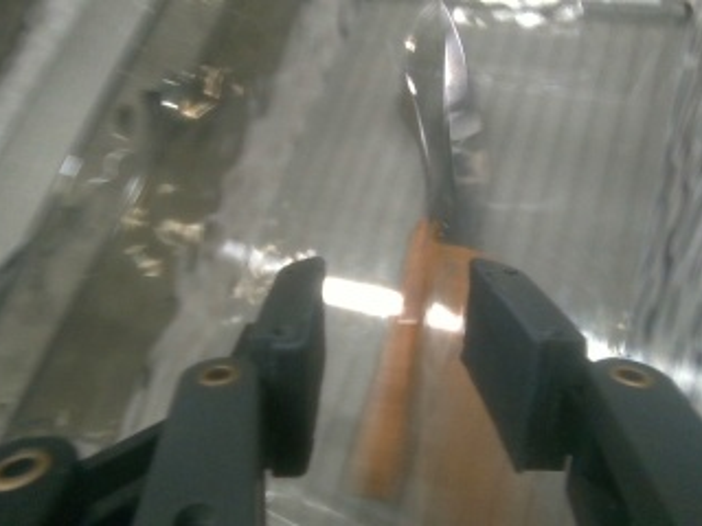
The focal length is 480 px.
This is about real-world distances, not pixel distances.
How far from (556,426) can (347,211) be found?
14.4 centimetres

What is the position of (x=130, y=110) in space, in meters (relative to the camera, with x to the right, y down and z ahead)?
(-0.118, -0.081, 0.254)

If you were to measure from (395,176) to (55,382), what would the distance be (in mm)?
173

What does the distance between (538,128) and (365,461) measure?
0.491 feet

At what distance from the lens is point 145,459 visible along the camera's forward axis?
0.211 feet

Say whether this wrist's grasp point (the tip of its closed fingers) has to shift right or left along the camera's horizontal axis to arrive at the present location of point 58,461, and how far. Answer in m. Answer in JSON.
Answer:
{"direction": "left", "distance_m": 0.044}

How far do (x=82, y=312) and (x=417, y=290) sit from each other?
0.152 metres

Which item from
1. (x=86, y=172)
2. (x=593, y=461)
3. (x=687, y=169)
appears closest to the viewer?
(x=593, y=461)

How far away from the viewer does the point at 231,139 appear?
0.232 metres

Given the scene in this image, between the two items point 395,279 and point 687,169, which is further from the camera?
point 395,279

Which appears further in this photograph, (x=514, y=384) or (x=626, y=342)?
(x=626, y=342)

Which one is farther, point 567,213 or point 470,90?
point 470,90

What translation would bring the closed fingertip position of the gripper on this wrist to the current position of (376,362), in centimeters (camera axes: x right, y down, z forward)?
(0.0, 3.1, 6.7)

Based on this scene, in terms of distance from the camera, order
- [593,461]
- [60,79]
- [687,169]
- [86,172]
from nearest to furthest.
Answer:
[593,461] → [687,169] → [86,172] → [60,79]

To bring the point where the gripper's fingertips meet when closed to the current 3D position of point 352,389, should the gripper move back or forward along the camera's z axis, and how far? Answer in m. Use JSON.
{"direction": "forward", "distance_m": 0.067}

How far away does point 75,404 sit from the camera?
0.202 meters

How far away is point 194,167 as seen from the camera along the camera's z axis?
0.231m

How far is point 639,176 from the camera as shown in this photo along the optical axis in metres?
0.182

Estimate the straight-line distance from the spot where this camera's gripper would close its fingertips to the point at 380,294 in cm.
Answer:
7.7

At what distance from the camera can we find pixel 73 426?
0.198 m

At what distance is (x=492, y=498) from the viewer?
6.18 inches

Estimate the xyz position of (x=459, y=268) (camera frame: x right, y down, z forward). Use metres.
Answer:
(0.042, 0.002, 0.185)

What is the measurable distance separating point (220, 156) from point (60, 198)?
0.293 ft

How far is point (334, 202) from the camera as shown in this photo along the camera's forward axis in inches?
8.18

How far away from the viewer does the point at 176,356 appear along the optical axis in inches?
7.91

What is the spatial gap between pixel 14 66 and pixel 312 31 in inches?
7.35

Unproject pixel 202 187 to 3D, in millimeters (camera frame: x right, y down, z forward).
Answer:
(-70, -36, 226)
